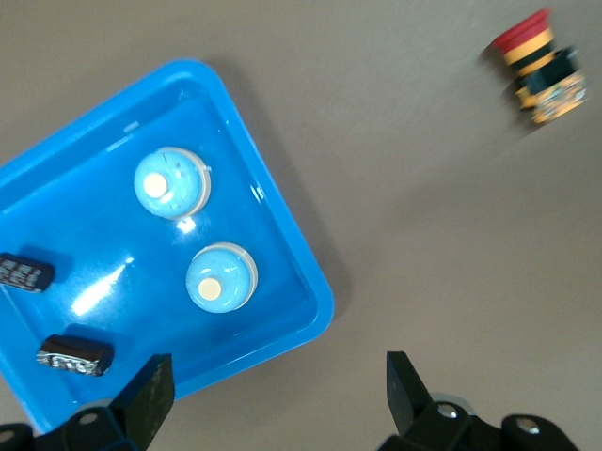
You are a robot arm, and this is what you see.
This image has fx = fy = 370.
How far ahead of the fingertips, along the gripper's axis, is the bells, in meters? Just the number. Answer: 0.15
